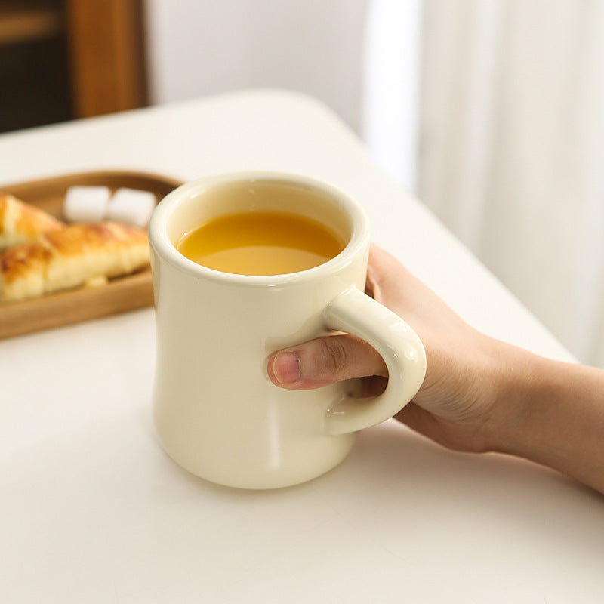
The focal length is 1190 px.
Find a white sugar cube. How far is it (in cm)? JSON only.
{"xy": [131, 207], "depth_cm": 59.0}
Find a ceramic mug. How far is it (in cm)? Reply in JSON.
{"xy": [257, 325], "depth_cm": 41.5}
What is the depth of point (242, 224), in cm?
46.7
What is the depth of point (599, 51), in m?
0.768
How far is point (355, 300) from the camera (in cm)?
41.7
